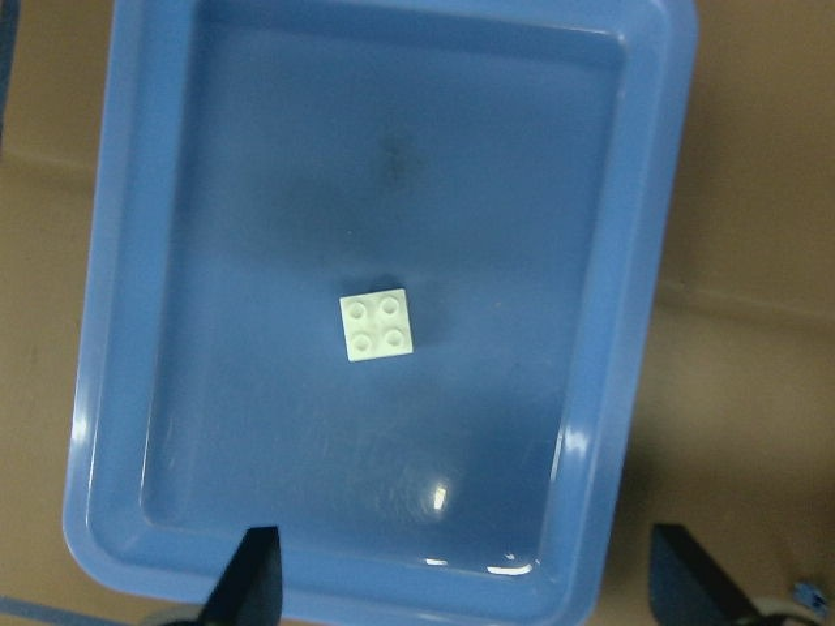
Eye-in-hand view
**How far left or right should I steer the arm to line up with the block @ 375,318?
A. right 36 mm
B. left 36 mm**
B

**How far does the hand have to reach forward to get level with the block @ 375,318?
A. 342 mm
B. 228 mm
C. 152 mm**
C

**how far do I still have to push forward to be even with the blue tray @ 462,153
A. 19 mm
B. 40 mm
C. 84 mm
D. 175 mm**
D

